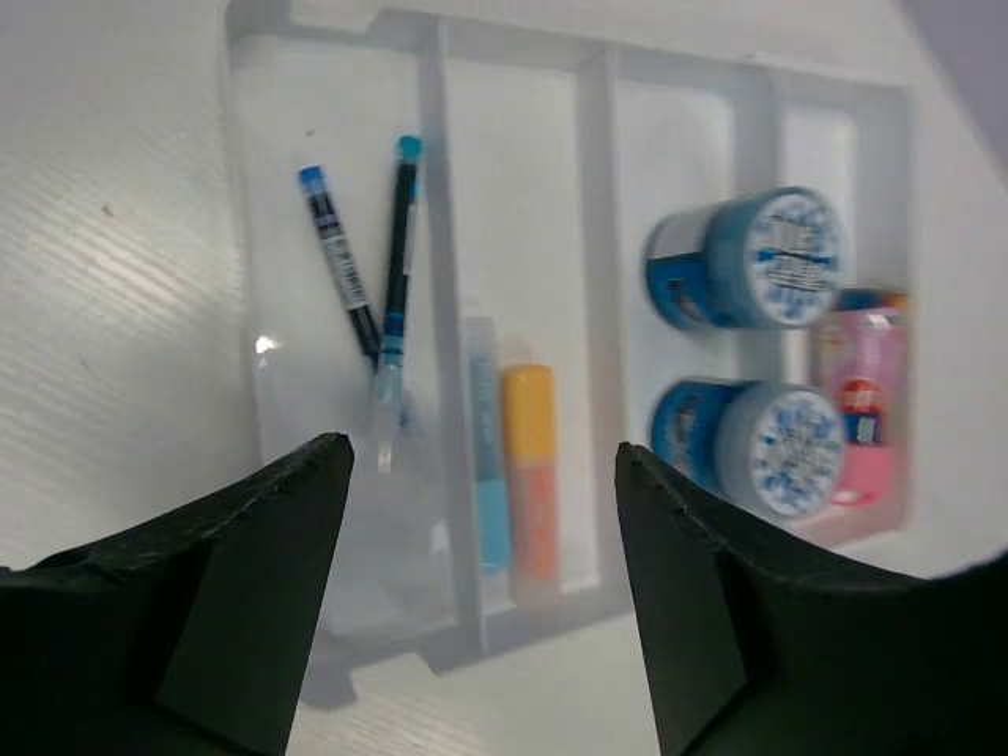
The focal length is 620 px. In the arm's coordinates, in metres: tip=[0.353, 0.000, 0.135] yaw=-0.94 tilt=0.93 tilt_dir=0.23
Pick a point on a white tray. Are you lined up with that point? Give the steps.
White tray: pixel (569, 142)
Going straight down, the gripper lands at: (353, 408)
Error right in the picture: about 0.104 m
Error up in the picture: about 0.126 m
Picture right, in the arm's axes = (cos(yaw), sin(yaw)) = (cos(-0.94), sin(-0.94)) = (0.590, -0.808)
Picture up, in the arm's axes = (-sin(yaw), cos(yaw)) = (0.808, 0.590)
Move = error right * picture right + error up * picture up = 0.104 * (0.590, -0.808) + 0.126 * (0.808, 0.590) = (0.163, -0.010) m
New position = tip + move = (0.353, 0.000) + (0.163, -0.010) = (0.516, -0.010) m
Length of the move = sqrt(0.163^2 + (-0.010)^2) = 0.163 m
Lined up (within 0.02 m)? 0.163 >= 0.02, so no
